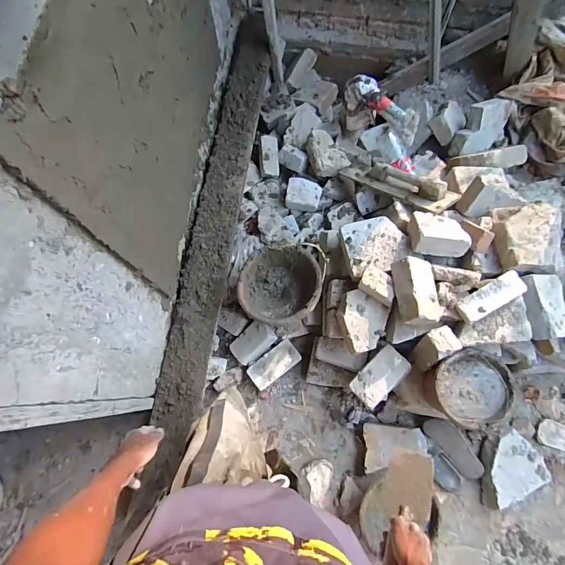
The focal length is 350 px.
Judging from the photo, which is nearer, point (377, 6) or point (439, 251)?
point (439, 251)

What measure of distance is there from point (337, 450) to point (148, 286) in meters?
0.869

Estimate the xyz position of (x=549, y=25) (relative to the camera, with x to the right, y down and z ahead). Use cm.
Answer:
(117.2, -112.9, 153.3)

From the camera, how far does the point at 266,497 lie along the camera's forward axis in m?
0.467

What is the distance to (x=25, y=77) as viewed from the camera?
532 mm

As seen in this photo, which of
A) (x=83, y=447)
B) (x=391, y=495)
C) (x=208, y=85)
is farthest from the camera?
(x=208, y=85)

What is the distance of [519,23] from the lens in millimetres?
1436

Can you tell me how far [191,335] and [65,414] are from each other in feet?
1.709

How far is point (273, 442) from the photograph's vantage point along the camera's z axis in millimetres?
1264

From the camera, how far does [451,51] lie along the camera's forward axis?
1589mm

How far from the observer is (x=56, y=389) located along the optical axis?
69.5 centimetres

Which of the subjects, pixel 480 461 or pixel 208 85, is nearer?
pixel 480 461

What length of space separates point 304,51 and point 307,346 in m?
1.451

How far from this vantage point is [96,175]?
73.8cm

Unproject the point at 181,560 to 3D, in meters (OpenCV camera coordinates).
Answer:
(-0.090, 0.247, 0.311)

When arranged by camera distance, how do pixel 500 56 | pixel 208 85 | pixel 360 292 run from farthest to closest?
pixel 500 56 > pixel 208 85 > pixel 360 292

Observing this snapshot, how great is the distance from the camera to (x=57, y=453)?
1.257m

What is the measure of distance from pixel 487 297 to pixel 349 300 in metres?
0.396

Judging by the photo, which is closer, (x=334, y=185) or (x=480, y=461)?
(x=480, y=461)

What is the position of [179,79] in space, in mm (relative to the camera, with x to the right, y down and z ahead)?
(-330, -653, 1123)

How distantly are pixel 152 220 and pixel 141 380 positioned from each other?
1.650ft

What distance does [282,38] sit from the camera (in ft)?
5.747

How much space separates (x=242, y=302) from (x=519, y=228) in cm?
88.4
